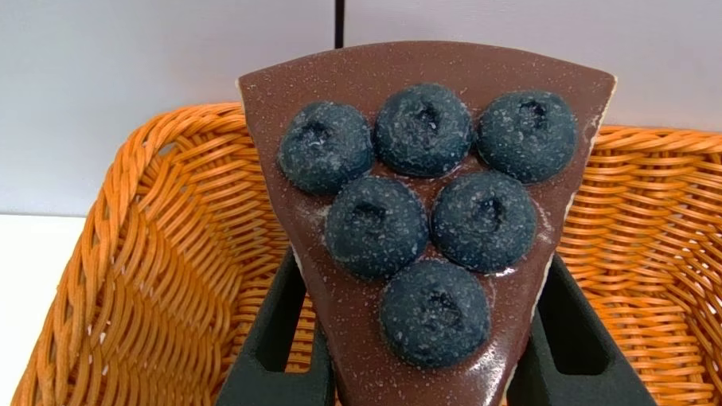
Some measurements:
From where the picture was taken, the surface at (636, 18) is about 19.3 cm away.
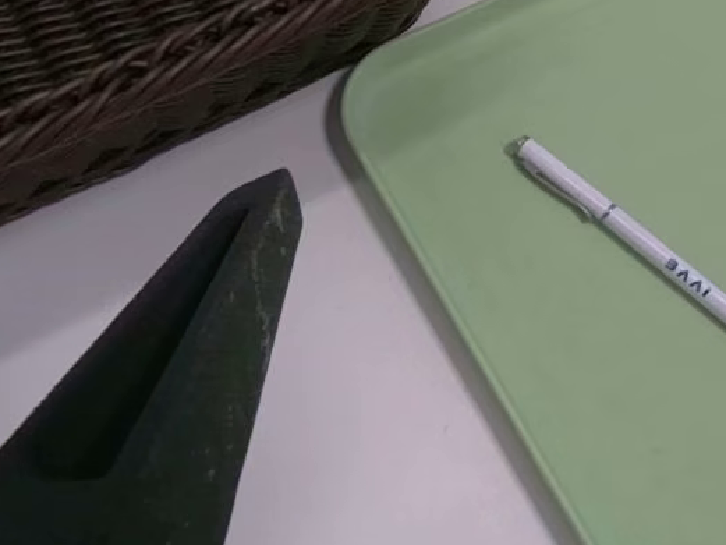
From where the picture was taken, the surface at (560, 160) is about 36.5 cm away.
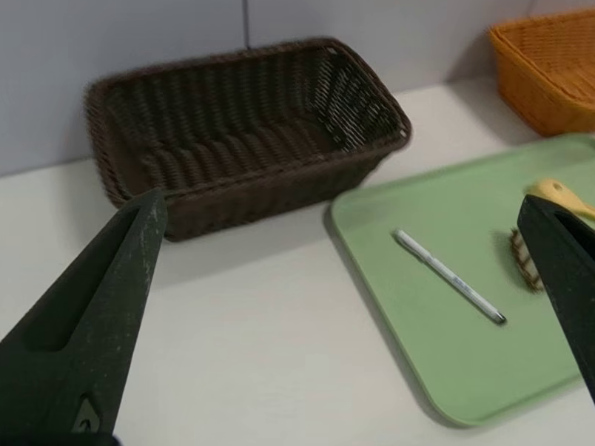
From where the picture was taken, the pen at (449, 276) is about 46.8 cm away.
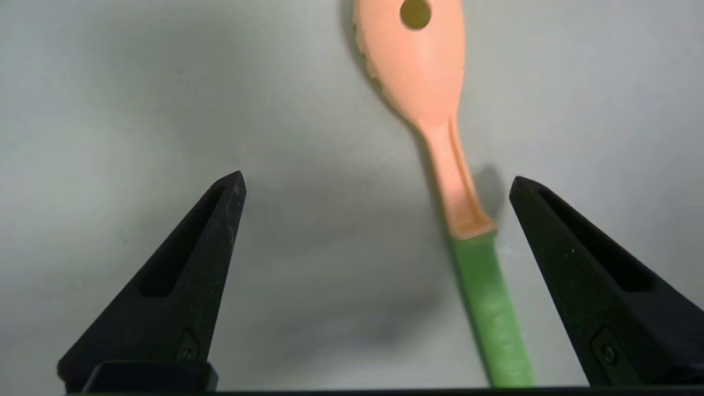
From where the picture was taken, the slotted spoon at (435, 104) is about 12.5 cm away.
